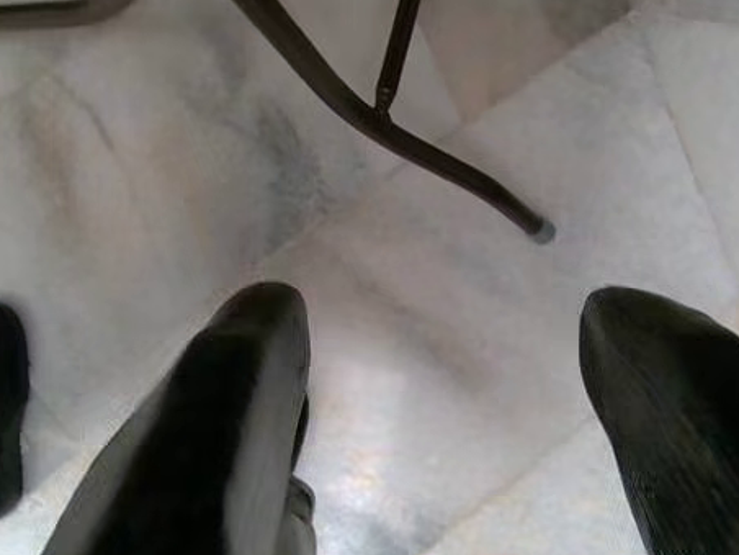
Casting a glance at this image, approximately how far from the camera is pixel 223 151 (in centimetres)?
65.6

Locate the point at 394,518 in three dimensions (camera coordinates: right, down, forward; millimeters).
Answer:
(25, 234, 650)

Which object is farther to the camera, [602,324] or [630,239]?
[630,239]

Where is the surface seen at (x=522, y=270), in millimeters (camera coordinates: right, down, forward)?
(157, -7, 672)

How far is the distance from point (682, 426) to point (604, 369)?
22 millimetres

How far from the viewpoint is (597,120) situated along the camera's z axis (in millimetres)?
691

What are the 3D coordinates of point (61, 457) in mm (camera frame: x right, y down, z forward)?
(-285, 166, 627)

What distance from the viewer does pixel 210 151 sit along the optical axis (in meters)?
0.656

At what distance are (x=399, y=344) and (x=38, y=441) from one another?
1.144ft

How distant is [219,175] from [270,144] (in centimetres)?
5.9

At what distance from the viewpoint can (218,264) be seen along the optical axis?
2.132ft

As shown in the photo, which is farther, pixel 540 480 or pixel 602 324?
pixel 540 480

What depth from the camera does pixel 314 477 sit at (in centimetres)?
64.6

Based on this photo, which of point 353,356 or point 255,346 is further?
point 353,356

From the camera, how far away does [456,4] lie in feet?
2.251

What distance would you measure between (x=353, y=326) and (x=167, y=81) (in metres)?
0.306

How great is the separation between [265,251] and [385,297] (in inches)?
4.96

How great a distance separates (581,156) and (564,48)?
0.393ft

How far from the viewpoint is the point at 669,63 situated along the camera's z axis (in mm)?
704

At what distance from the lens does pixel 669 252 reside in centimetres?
68.7

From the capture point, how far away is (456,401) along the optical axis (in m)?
0.660
